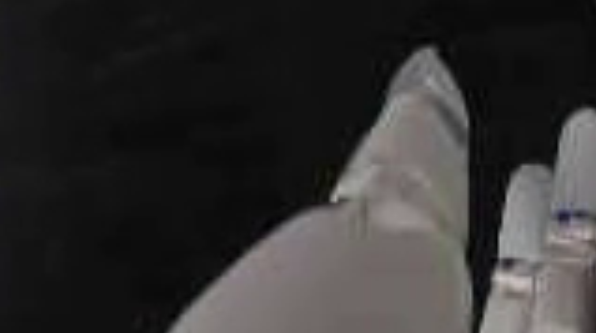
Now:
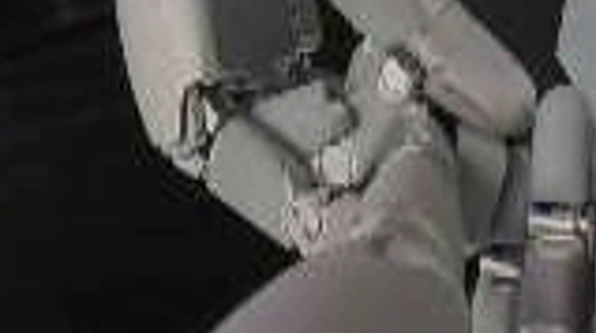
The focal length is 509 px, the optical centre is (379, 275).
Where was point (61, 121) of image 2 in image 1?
out of view
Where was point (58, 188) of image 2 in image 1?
[101, 33]
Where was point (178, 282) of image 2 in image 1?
[222, 97]
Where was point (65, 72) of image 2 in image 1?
out of view
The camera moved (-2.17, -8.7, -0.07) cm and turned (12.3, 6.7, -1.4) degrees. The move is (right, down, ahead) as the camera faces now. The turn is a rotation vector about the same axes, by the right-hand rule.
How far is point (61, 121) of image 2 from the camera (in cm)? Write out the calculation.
In image 1: out of view, so can't triangulate
Depth: about 114.3 cm
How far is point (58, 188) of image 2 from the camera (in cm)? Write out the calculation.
In image 1: (101, 33)
Lens distortion: too large to triangulate
Depth: about 101.0 cm
